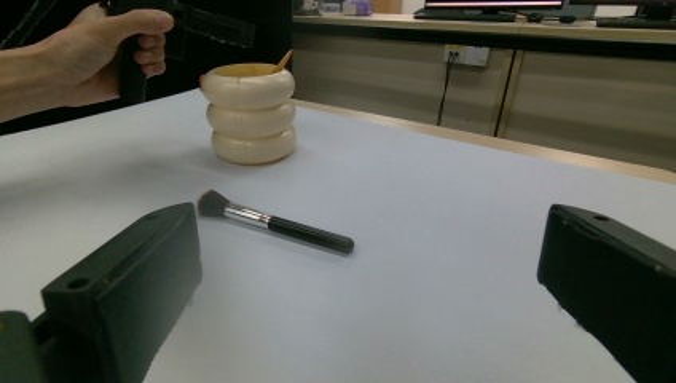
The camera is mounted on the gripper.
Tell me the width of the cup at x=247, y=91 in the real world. I'd say 9.5 cm.
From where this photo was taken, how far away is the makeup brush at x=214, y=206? Around 31.3 cm.
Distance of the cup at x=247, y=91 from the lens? Approximately 35.6 cm.
